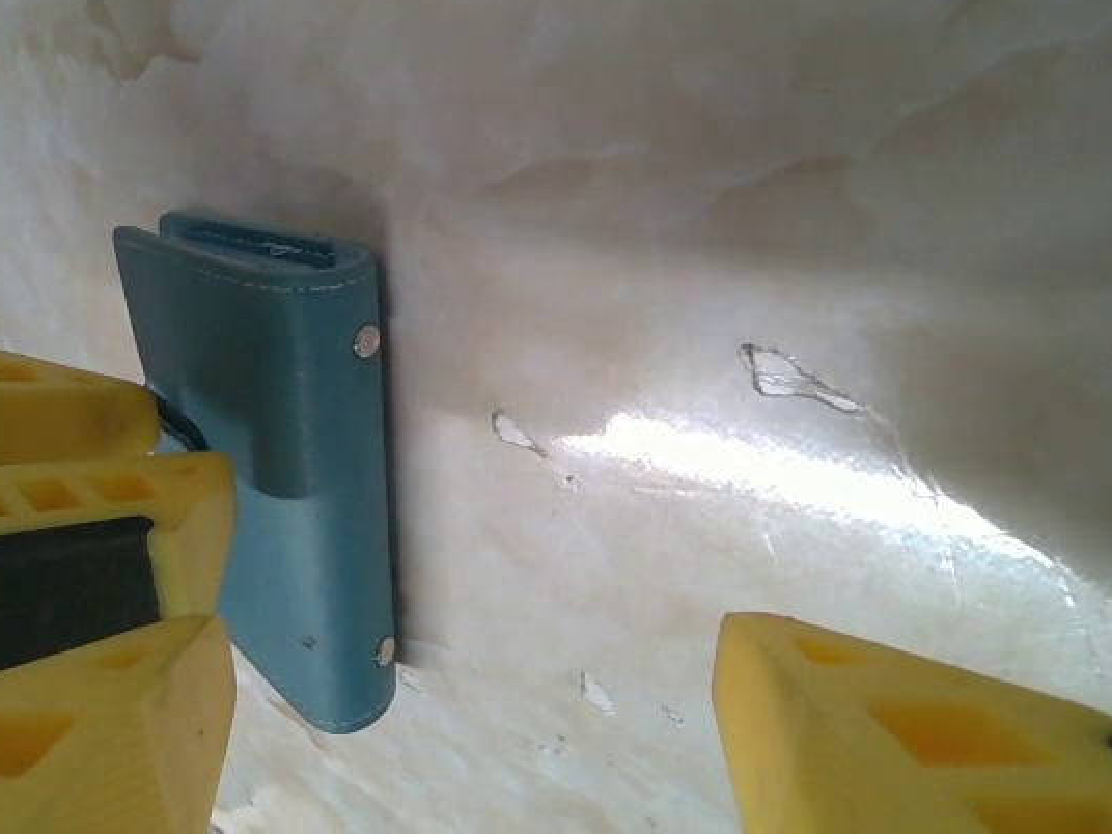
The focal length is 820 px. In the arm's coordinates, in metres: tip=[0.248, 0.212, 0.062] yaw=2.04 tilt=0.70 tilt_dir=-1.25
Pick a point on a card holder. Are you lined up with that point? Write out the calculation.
Card holder: pixel (254, 320)
Going straight down, the gripper lands at: (680, 478)
Gap right in the picture ≈ -0.071 m
Gap up in the picture ≈ 0.019 m
Picture right, in the arm's axes = (cos(yaw), sin(yaw)) = (cos(2.04), sin(2.04)) = (-0.452, 0.892)
Picture up, in the arm's axes = (-sin(yaw), cos(yaw)) = (-0.892, -0.452)
Move = gap right × picture right + gap up × picture up = -0.071 × (-0.452, 0.892) + 0.019 × (-0.892, -0.452) = (0.015, -0.072) m
Target = tip + move = (0.248, 0.212) + (0.015, -0.072) = (0.263, 0.140) m
Distance to move = √(0.015² + (-0.072)²) = 0.074 m
Lined up (within 0.02 m)? 0.074 ≥ 0.02, so no
